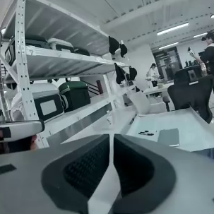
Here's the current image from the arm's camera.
In this image, the depth of the point at (34, 119) is roughly 0.460m.
The point at (131, 17) sits 2.087m from the camera.
The camera sees the point at (164, 16) at a depth of 2.299m.
A straight line from the notebook at (169, 137) to the point at (34, 119) would be 0.866m long.
